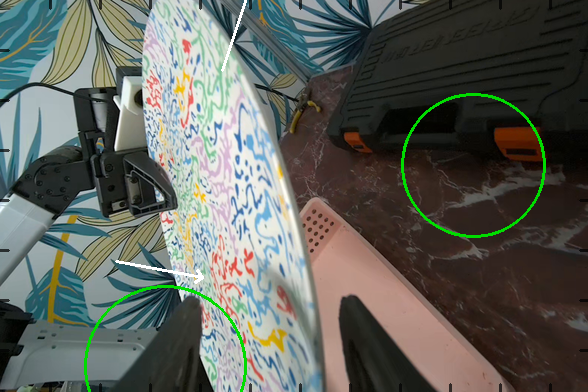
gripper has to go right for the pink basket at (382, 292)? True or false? true
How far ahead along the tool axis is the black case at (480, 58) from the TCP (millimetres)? 290 mm
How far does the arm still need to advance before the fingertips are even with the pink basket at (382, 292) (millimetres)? 181 mm
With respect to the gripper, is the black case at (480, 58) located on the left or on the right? right
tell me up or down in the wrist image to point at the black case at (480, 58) up
